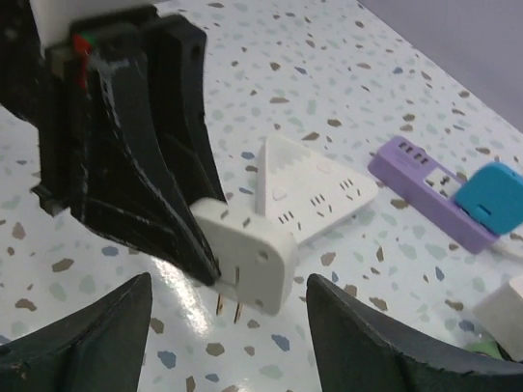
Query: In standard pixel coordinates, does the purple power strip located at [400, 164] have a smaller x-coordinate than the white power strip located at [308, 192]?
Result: no
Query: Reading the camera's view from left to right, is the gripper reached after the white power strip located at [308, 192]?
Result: no
